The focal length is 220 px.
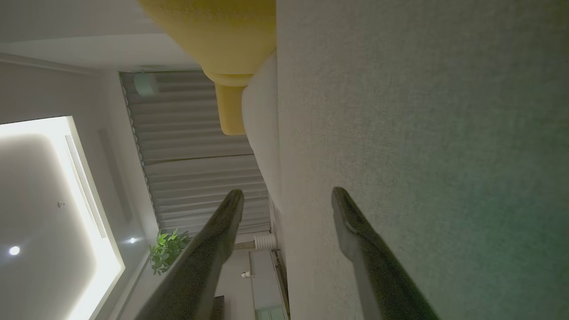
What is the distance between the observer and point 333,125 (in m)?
0.18

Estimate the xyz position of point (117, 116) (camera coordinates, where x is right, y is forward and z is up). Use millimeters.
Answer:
(-2556, 3270, 941)

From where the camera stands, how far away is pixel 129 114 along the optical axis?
3313mm

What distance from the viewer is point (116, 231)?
3.21 meters

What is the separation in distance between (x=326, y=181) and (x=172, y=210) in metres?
4.34

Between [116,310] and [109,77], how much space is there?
10.706 feet

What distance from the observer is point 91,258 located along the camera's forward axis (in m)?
2.63

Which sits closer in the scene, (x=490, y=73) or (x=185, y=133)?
(x=490, y=73)

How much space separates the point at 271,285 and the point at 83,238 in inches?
91.95

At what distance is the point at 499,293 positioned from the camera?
0.273ft

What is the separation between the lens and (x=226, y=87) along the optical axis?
8.680 ft

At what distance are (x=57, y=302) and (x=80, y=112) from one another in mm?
2212

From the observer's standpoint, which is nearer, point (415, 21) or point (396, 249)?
point (415, 21)

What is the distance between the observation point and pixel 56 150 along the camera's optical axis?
2.31 m

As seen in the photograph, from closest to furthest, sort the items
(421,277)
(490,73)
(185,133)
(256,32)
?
(490,73), (421,277), (256,32), (185,133)

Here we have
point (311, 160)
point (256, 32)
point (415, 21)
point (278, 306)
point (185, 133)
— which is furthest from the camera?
point (185, 133)

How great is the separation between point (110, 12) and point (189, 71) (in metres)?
2.02

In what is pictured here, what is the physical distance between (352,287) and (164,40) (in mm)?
2155

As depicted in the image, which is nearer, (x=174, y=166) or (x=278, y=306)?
(x=278, y=306)

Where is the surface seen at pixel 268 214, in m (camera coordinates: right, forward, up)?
(-0.325, 4.373, -0.738)

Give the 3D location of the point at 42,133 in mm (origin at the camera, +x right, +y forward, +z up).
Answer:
(-2506, 2141, 460)

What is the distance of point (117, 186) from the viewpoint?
11.011ft

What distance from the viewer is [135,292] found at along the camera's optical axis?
3150mm
